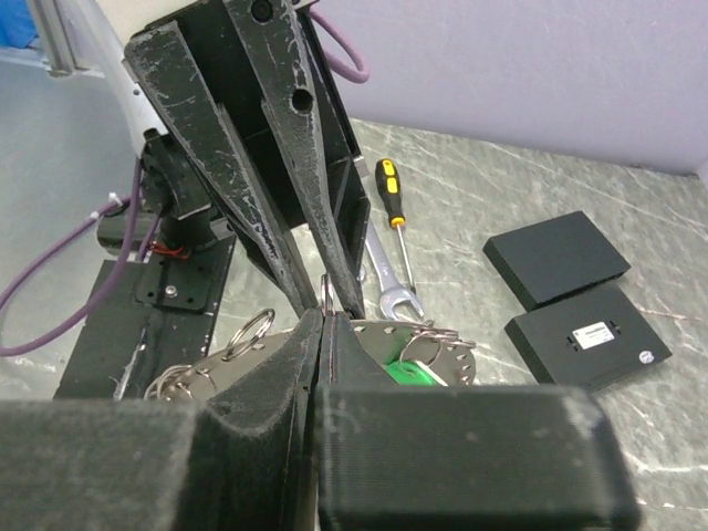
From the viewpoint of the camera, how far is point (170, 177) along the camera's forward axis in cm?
41.0

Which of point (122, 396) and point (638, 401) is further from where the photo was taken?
point (638, 401)

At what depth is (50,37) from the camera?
24.87 inches

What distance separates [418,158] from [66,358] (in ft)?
1.65

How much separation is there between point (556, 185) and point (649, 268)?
0.17m

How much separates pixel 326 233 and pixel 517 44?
1.997 feet

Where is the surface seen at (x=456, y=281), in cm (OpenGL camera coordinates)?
(12.1, -1.9, -57.3)

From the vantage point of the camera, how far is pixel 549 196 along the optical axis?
69.4 cm

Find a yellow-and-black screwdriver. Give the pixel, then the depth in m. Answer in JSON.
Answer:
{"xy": [388, 191], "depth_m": 0.611}

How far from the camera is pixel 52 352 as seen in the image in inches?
17.18

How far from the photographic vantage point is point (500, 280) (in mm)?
585

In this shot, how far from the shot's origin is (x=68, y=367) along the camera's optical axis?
0.43m

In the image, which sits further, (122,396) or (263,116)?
(122,396)

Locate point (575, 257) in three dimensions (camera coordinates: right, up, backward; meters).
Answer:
(0.274, 0.010, -0.596)

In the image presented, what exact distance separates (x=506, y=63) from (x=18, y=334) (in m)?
0.67

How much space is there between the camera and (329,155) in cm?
20.5

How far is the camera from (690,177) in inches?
31.08

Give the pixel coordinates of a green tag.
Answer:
(415, 373)

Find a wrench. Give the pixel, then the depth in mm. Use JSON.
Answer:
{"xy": [386, 271], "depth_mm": 555}

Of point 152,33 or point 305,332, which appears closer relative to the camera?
point 305,332
